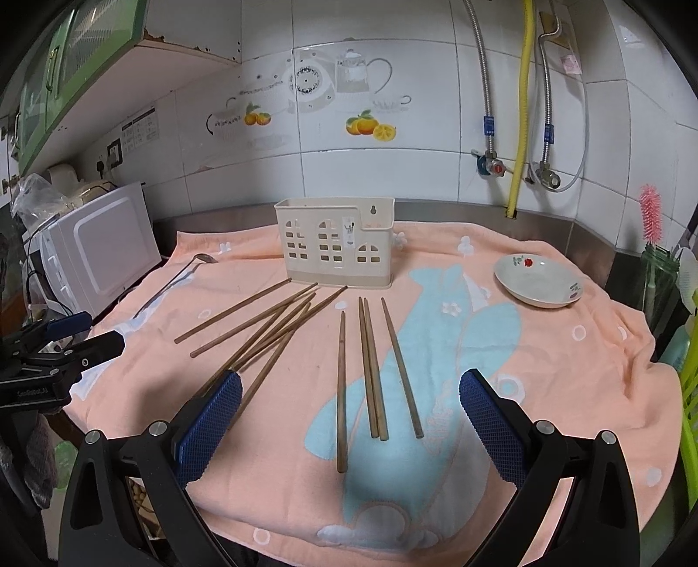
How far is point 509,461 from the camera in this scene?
62mm

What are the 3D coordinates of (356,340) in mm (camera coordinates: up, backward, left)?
(-58, -351, -10)

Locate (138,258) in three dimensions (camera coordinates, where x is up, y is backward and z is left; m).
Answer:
(0.098, -0.531, 0.540)

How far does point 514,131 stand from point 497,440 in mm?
584

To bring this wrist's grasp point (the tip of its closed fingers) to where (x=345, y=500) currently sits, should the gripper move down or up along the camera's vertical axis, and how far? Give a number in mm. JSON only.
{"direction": "down", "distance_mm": 135}

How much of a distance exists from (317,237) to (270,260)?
0.620 feet

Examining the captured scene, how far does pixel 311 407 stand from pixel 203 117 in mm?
654

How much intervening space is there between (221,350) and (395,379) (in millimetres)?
237

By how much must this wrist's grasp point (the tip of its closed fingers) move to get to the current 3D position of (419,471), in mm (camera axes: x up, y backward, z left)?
(-119, -66, -62)

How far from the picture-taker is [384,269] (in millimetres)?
438

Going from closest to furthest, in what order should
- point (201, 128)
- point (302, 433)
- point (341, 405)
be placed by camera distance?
point (302, 433) → point (341, 405) → point (201, 128)

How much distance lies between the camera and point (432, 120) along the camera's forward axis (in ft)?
1.402

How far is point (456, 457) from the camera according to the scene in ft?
0.658

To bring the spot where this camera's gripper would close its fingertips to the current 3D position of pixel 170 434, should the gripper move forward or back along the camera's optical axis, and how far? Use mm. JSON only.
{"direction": "back", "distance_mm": 69}

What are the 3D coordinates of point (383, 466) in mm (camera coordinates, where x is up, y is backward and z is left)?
(-152, -204, -32)

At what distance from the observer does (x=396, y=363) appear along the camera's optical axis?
12.25 inches

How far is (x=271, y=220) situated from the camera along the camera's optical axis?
1.871ft

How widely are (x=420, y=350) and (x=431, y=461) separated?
0.492 feet

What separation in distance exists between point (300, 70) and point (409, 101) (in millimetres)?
232

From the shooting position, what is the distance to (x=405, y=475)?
7.62 inches

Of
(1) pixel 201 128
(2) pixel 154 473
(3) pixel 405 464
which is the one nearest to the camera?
(2) pixel 154 473

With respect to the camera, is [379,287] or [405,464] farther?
[379,287]

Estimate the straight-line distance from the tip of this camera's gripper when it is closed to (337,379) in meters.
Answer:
0.176

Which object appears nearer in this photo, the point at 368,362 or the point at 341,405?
the point at 341,405

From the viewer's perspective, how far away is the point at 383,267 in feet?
1.428

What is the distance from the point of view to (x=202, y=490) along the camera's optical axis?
174 mm
